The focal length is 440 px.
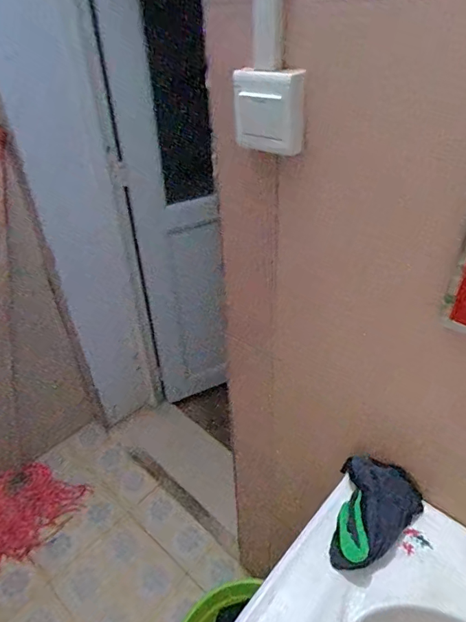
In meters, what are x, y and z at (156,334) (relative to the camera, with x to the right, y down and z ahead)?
(-0.291, 0.090, 1.658)

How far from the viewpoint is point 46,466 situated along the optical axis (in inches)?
62.10

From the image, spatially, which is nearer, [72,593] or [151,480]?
[72,593]

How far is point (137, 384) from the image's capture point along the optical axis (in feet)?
5.683

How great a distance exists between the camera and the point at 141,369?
5.638 ft

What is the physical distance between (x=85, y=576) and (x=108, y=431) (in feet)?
1.713

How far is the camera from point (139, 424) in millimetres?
1736

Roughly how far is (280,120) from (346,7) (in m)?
0.125

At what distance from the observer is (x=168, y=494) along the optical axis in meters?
1.547

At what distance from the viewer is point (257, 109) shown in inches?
19.64

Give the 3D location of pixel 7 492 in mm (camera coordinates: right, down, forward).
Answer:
(-751, 602, 1452)

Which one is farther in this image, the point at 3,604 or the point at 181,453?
the point at 181,453

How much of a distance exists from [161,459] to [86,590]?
45.7cm

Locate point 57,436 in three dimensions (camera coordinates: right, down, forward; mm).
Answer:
(-646, 462, 1607)

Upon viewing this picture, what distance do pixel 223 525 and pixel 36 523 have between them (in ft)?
2.035

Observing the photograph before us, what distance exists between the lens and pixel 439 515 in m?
0.647

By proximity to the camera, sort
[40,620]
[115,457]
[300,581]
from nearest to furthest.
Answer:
[300,581] < [40,620] < [115,457]

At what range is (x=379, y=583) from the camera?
0.585 m

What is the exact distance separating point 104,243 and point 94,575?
3.302ft

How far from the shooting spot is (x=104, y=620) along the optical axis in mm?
1230

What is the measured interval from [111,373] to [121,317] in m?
0.253

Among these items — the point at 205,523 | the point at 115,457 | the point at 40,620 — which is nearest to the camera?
the point at 40,620

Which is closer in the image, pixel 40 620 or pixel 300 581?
pixel 300 581
